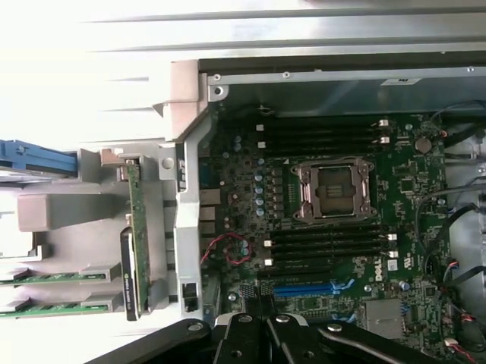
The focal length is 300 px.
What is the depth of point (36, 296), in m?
0.362
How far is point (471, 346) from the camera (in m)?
0.359
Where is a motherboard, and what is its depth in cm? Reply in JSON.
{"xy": [311, 199], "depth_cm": 35.5}
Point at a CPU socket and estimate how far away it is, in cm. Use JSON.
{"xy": [335, 185], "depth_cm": 36.1}
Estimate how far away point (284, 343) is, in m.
0.089
